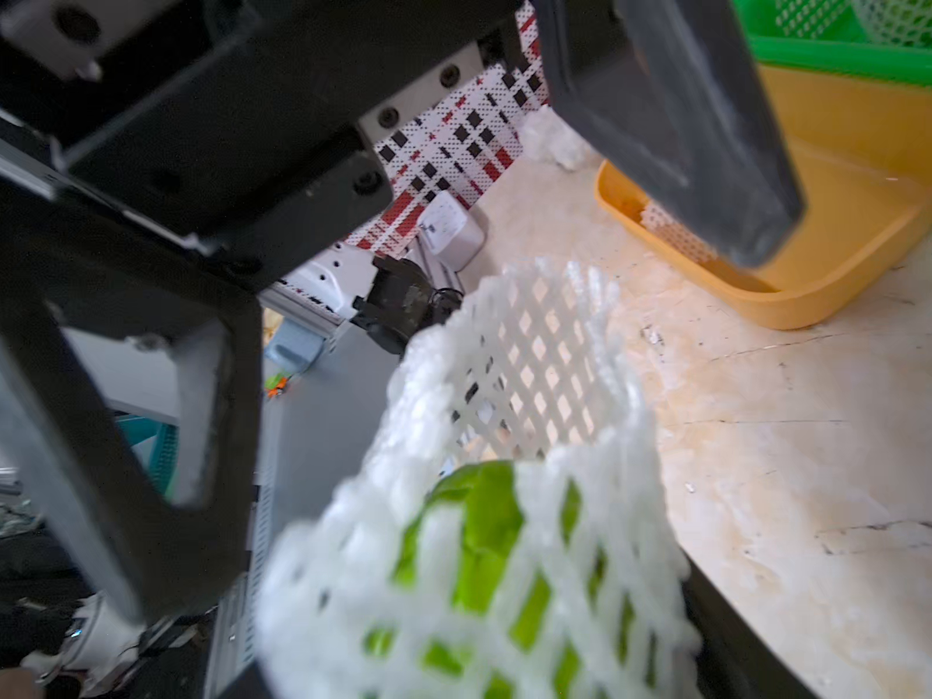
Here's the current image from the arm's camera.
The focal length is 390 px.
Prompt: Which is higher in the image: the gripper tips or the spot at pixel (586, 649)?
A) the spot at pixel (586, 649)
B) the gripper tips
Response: B

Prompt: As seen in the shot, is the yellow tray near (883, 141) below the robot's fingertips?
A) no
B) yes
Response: A

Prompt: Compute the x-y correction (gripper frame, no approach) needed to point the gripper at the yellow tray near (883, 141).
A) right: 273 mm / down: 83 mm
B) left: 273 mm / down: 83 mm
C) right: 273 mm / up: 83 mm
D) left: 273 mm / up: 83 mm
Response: C

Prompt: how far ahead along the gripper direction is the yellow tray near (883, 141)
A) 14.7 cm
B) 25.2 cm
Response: B

